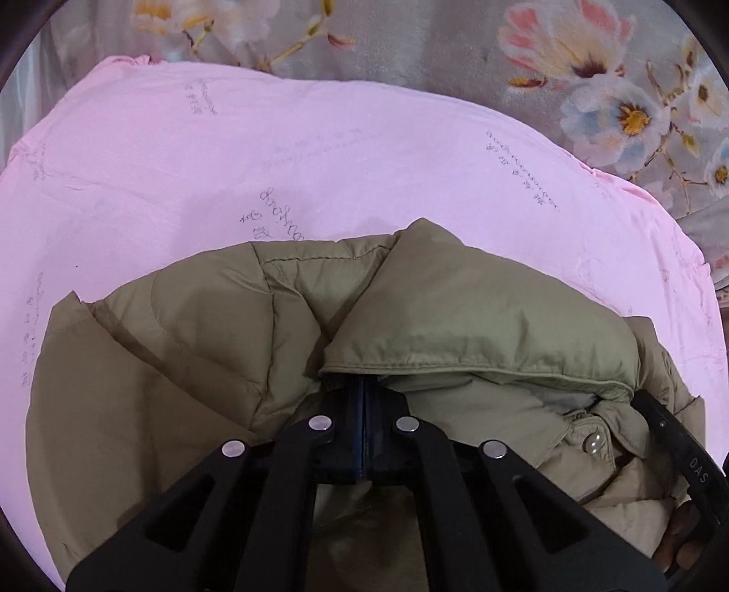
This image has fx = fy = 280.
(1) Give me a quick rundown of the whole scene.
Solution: A khaki-olive padded garment lies bunched up on a pink cloth with small dark print on it. Behind it is grey fabric with a floral pattern. Black gripper parts reach in from the bottom, and a black object marked DAS is at the right edge with fingertips next to it.
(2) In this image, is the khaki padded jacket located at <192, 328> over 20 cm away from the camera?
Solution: No.
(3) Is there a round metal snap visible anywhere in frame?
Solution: Yes, there's a shiny round snap in view.
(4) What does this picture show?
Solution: A black gripper at a folded, puffy olive-khaki garment lying on a pink cloth, with flower-patterned fabric behind.
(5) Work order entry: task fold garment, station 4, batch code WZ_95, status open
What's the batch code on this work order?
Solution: WZ_95
